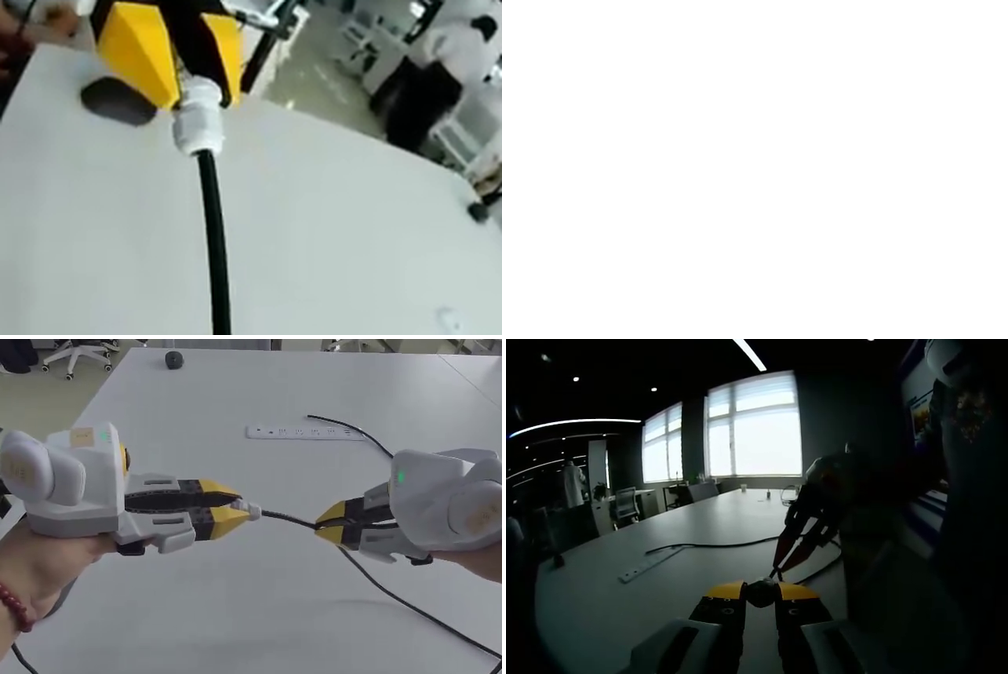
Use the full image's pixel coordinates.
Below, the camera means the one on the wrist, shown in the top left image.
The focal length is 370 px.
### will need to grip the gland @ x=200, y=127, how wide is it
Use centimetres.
2

